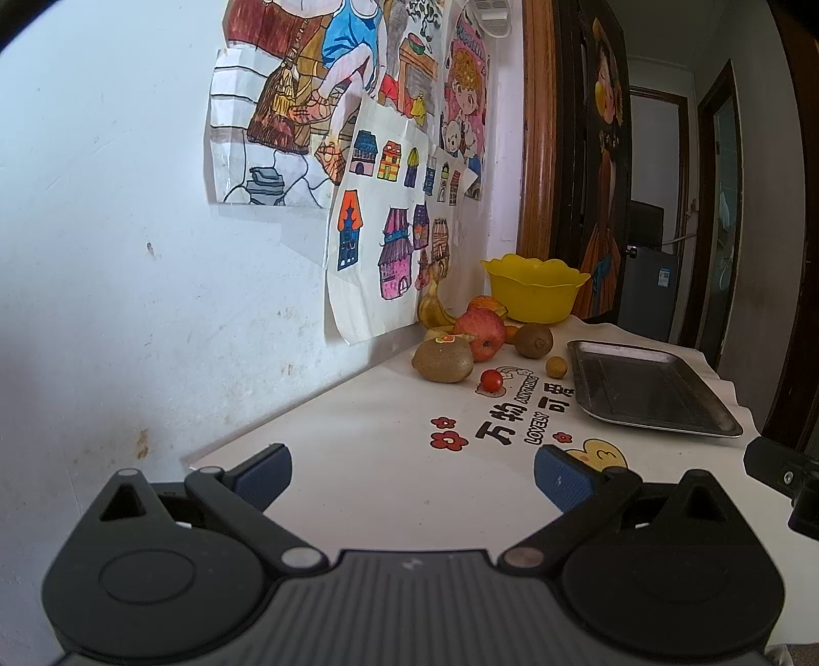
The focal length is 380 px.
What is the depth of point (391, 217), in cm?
42.2
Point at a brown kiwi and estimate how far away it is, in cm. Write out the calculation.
Pixel: (533, 338)
Endpoints: (514, 341), (553, 341)
Size in the image = 553 - 514 = 39 px
Actual size ≈ 5.5 cm
Depth = focal length × actual size / size in the image = 380 × 5.5 / 39 = 53.6 cm
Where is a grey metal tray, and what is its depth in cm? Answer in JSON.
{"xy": [641, 387], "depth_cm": 43.6}
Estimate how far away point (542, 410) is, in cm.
36.8
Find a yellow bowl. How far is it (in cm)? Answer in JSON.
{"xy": [538, 292], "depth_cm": 64.8}
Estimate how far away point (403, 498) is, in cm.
23.3
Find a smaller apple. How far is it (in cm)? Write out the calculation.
Pixel: (479, 322)
Endpoints: (466, 312), (497, 351)
Size in the image = √((497 - 466)² + (351 - 312)²) = 50 px
Actual size ≈ 6.3 cm
Depth = focal length × actual size / size in the image = 380 × 6.3 / 50 = 47.9 cm
